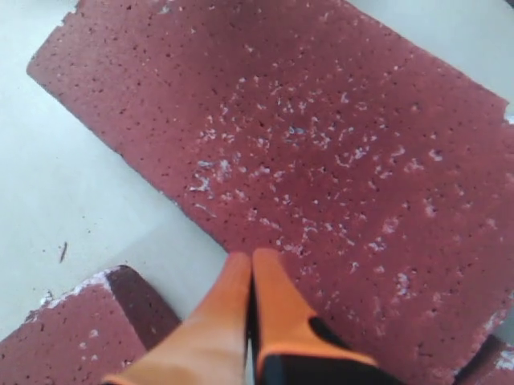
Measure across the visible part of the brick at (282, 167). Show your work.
Real span ≈ 11.6 cm
Edges: (223, 244), (390, 31)
Span in pixels = sqrt((390 - 223)^2 + (244 - 31)^2) = 271 px
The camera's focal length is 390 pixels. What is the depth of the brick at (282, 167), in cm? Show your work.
Distance from the camera = focal length * real span / span in pixels = 390 * 11.6 / 271 = 16.7 cm
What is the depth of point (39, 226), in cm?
24.2
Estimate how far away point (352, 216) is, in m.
0.162
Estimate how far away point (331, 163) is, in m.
0.167
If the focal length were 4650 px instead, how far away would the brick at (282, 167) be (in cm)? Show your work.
Distance from the camera = focal length * real span / span in pixels = 4650 * 11.6 / 271 = 199.0 cm
